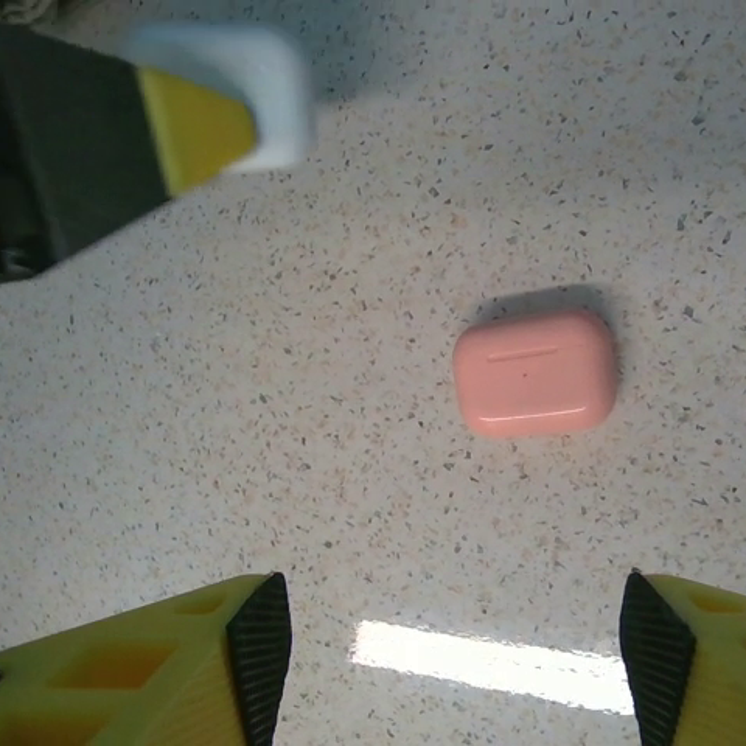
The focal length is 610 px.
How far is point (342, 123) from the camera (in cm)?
26.7
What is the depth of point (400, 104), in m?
0.257
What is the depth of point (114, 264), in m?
0.321
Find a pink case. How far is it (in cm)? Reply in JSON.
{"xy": [536, 373], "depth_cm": 21.7}
